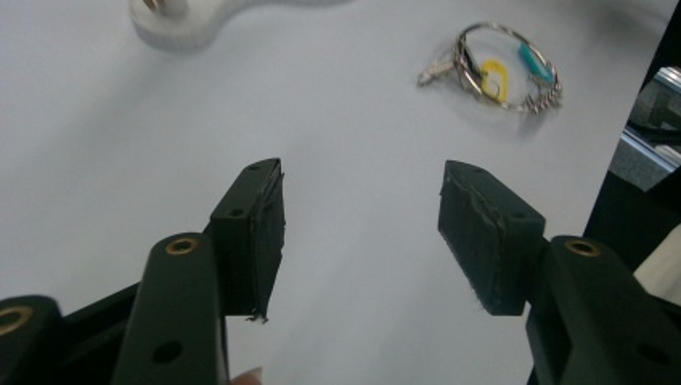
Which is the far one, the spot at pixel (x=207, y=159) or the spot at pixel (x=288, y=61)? spot at pixel (x=288, y=61)
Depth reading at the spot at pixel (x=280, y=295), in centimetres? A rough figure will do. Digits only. 20
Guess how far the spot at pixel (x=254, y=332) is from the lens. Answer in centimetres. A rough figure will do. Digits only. 19
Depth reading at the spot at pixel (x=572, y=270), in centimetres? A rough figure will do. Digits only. 7
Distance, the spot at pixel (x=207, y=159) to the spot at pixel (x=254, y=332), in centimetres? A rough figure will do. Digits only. 11
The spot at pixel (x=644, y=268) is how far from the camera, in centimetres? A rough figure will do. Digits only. 33
